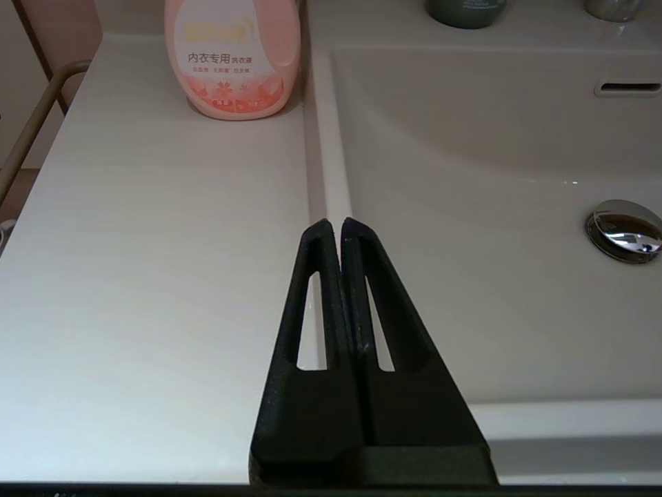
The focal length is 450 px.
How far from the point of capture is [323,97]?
37.4 centimetres

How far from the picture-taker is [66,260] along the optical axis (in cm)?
33.1

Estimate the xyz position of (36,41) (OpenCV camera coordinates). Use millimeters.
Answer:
(-369, -259, 531)

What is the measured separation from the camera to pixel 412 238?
424 millimetres

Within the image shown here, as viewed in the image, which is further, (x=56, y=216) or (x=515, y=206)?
(x=515, y=206)

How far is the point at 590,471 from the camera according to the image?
251mm

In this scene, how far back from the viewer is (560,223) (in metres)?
0.461

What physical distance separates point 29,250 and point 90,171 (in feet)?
0.300

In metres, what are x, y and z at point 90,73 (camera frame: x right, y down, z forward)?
(-0.263, -0.191, 0.468)

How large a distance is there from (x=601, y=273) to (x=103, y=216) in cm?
44.1

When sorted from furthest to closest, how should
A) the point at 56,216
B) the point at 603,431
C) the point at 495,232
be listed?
the point at 495,232
the point at 56,216
the point at 603,431

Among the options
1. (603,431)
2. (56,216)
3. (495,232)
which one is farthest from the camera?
(495,232)

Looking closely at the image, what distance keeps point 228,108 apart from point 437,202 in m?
0.229

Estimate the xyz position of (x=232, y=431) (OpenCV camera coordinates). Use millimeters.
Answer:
(-61, 112, 267)

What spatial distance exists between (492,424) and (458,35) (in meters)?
0.388

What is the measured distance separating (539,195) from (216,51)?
0.356 metres

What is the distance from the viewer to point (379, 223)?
414 mm

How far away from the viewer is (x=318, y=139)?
0.341 meters

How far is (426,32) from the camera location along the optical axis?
46.0cm

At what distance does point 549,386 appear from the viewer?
13.70 inches

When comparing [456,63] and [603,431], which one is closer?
[603,431]

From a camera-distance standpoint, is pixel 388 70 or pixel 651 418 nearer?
pixel 651 418

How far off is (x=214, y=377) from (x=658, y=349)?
1.147ft
